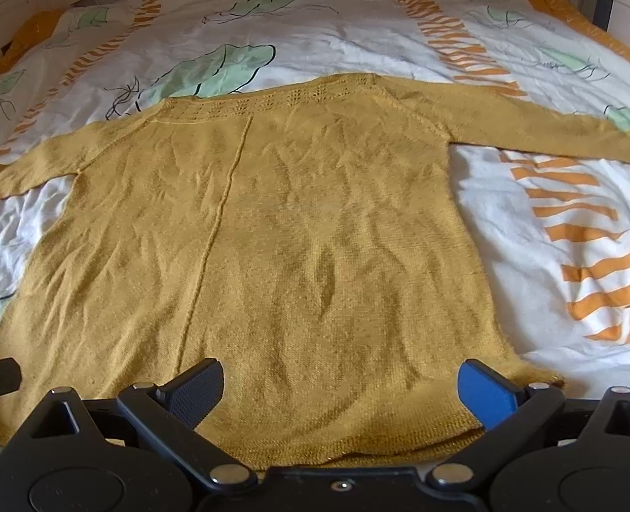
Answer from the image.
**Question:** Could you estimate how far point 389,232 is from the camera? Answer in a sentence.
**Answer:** The camera sees point 389,232 at a depth of 0.258 m.

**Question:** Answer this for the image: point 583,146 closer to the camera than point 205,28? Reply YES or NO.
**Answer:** YES

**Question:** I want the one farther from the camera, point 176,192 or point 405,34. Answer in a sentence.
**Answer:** Of the two, point 176,192 and point 405,34, the farther is point 405,34.

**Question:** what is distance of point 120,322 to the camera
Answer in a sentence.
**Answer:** Looking through the camera, point 120,322 is about 0.235 m away.

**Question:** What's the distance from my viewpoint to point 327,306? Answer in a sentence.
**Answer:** Point 327,306 is at a depth of 0.224 m.

